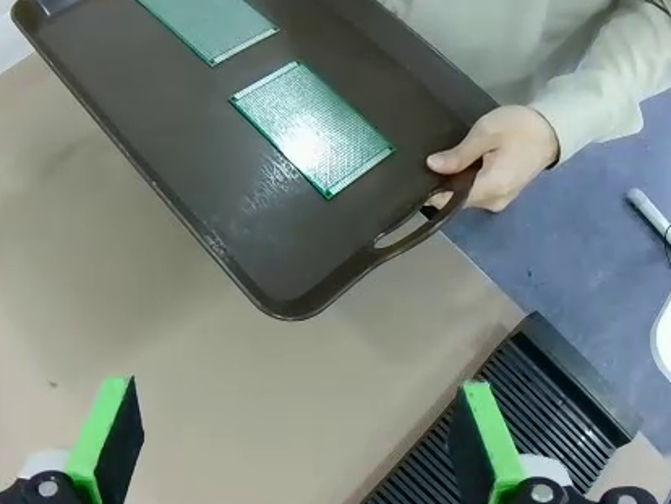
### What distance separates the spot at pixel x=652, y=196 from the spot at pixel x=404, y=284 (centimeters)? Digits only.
166.5

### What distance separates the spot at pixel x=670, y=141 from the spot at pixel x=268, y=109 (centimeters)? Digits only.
208.1

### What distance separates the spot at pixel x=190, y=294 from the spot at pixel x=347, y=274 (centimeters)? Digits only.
22.1

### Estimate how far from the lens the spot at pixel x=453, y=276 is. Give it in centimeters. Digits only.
62.3

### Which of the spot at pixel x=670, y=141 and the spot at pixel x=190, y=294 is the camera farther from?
spot at pixel x=670, y=141

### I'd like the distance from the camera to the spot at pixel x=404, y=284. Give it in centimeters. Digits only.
60.9

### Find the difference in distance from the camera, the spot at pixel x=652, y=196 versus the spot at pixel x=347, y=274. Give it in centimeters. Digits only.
146.1

